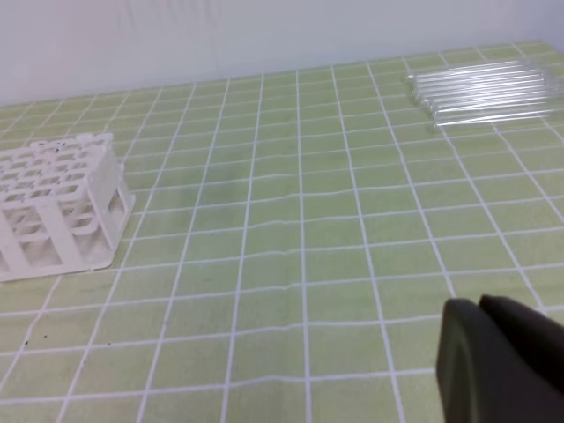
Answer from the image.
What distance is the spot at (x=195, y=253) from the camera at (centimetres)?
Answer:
42.3 centimetres
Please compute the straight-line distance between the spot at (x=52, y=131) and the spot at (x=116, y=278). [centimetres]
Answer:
34.1 centimetres
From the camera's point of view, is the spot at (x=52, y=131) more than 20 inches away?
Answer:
Yes
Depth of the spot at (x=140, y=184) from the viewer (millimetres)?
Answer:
529 millimetres
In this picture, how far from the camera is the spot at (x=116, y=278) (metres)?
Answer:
0.411 metres
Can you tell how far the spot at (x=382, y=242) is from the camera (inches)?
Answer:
15.8 inches
